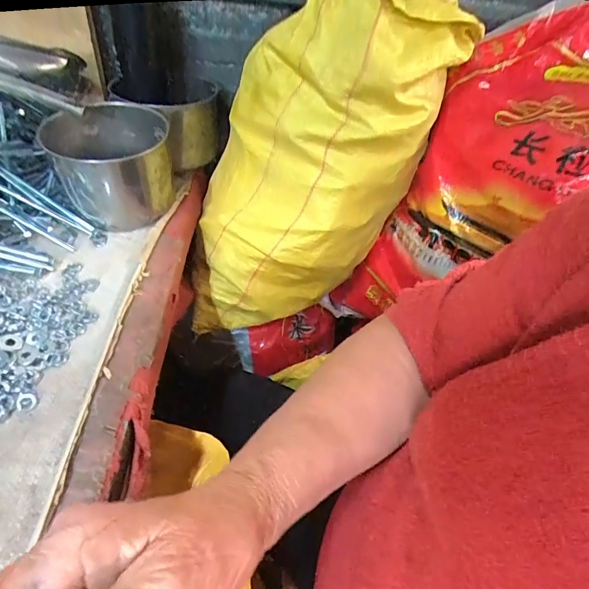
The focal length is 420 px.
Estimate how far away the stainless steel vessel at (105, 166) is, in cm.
49.4
